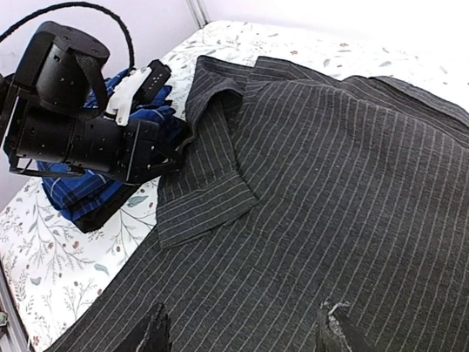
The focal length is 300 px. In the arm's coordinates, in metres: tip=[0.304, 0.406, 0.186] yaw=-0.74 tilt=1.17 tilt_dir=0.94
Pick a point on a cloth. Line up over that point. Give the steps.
Cloth: at (355, 192)
Going straight down, the gripper lands at: (295, 350)
Offset right in the picture ≈ 0.082 m
Offset up in the picture ≈ 0.149 m
Picture right, in the arm's axes = (cos(yaw), sin(yaw)) = (cos(-0.74), sin(-0.74)) = (0.738, -0.674)
Picture up, in the arm's axes = (-sin(yaw), cos(yaw)) = (0.674, 0.738)
Move = offset right × picture right + offset up × picture up = 0.082 × (0.738, -0.674) + 0.149 × (0.674, 0.738) = (0.161, 0.055) m
New position = tip + move = (0.304, 0.406) + (0.161, 0.055) = (0.465, 0.461) m
Distance to move = √(0.161² + 0.055²) = 0.170 m
Lined up before the move (within 0.02 m)? 0.170 ≥ 0.02, so no
